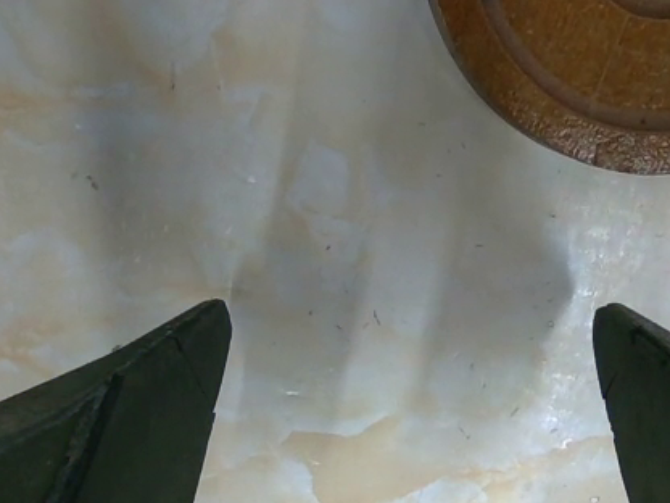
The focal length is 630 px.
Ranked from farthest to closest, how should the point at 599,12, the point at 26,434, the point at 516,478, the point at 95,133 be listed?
the point at 516,478 → the point at 95,133 → the point at 599,12 → the point at 26,434

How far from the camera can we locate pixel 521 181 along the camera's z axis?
0.490 ft

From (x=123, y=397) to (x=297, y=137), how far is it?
0.238 ft

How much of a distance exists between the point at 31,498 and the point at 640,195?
0.453 feet

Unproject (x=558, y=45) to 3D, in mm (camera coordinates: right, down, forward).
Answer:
(49, -45, 133)

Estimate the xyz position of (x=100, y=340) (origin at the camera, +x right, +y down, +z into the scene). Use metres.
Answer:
(-0.058, 0.022, 0.166)

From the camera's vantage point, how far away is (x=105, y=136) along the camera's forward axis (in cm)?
15.2

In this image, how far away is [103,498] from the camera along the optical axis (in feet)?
0.316

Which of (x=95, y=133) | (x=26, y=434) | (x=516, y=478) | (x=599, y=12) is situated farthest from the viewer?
(x=516, y=478)

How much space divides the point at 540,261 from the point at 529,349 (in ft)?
0.078

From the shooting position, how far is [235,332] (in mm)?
164

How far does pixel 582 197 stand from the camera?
14.9 centimetres

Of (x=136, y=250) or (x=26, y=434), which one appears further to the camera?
(x=136, y=250)

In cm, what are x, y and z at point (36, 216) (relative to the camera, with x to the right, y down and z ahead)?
(-7.1, -0.8, 15.8)

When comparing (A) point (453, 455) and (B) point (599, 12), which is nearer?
(B) point (599, 12)

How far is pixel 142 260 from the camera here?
0.159m

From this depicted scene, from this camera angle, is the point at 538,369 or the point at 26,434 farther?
the point at 538,369

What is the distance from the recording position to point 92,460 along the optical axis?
9.3 centimetres

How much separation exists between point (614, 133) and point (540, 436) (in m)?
0.084

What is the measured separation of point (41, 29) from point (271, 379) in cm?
9.8

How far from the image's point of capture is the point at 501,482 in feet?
0.565

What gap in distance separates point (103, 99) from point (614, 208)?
0.124 m

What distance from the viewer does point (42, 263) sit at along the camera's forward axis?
161mm
